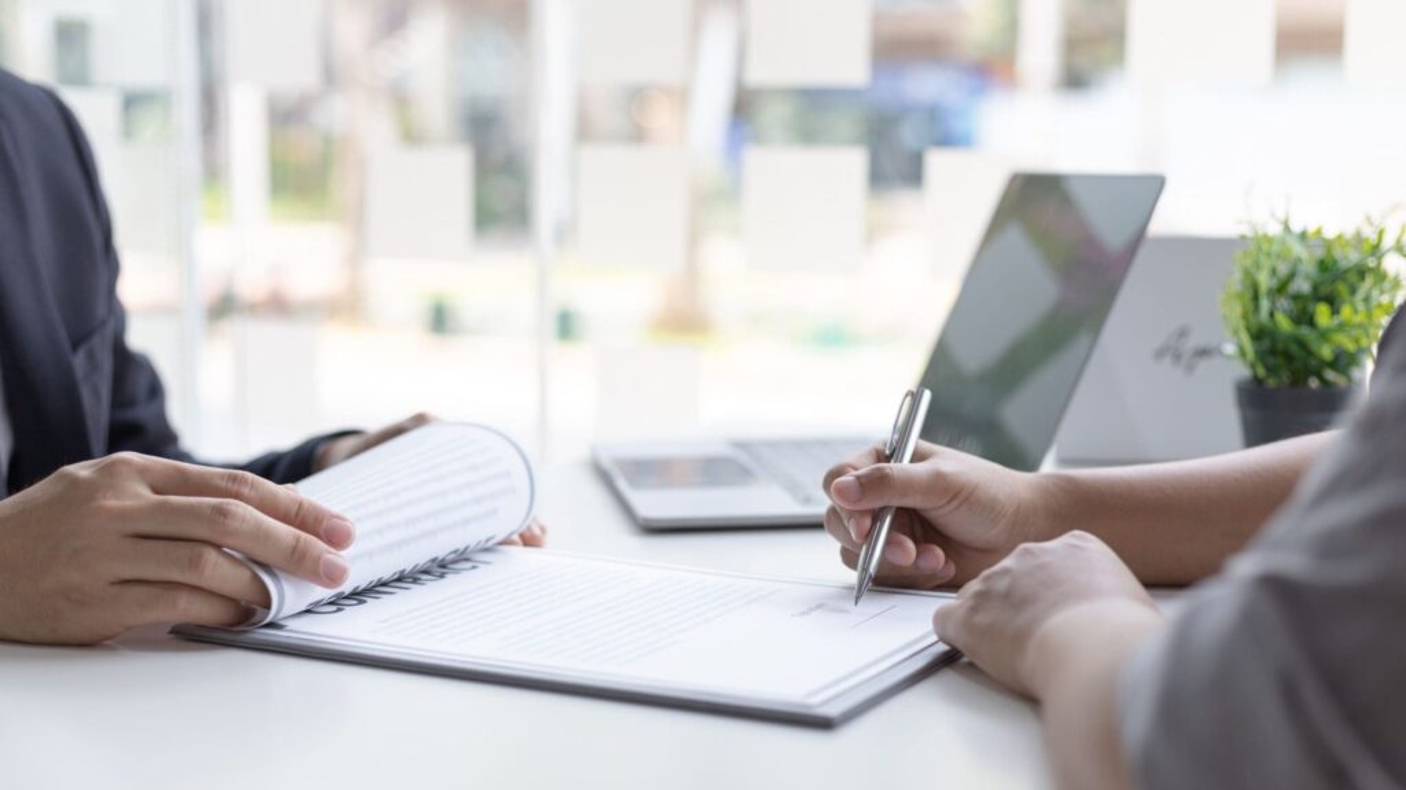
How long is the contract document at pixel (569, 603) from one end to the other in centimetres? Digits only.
31.1

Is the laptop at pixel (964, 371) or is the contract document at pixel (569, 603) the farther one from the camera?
laptop

